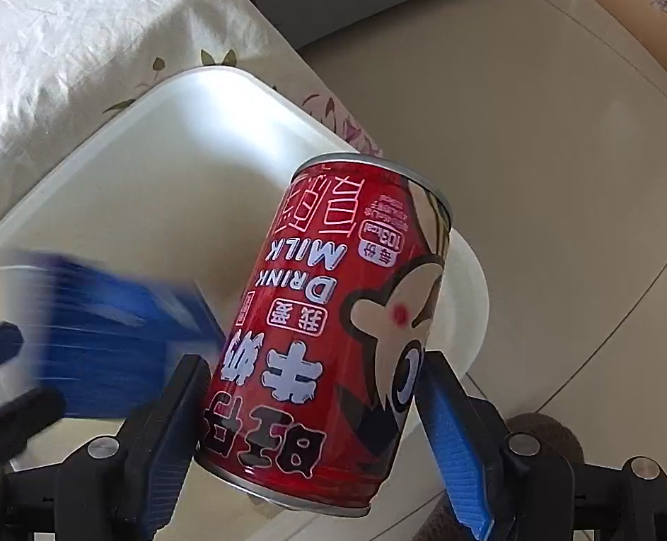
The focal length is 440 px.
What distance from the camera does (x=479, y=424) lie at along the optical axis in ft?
0.283

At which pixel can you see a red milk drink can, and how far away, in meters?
(333, 292), 0.097 meters

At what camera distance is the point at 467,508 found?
74mm

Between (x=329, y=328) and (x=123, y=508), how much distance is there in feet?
0.186

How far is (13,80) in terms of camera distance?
17.8 centimetres

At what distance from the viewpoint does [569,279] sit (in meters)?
0.435

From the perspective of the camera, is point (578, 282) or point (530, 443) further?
point (578, 282)

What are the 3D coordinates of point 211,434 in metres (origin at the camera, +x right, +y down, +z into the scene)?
(-0.028, 0.038, 0.092)

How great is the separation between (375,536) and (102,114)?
1.334ft

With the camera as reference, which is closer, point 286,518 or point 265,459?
point 265,459

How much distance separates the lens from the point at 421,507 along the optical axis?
14.20 inches

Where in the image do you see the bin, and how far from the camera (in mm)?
(170,179), 269 mm

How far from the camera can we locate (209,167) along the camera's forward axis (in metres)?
0.285

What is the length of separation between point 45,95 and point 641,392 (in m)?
0.577

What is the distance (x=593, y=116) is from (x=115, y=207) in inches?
23.92

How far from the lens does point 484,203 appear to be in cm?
47.4

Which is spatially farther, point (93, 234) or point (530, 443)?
point (93, 234)

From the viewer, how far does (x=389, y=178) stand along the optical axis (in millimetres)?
111

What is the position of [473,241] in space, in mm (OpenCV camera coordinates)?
(153, -30, 458)
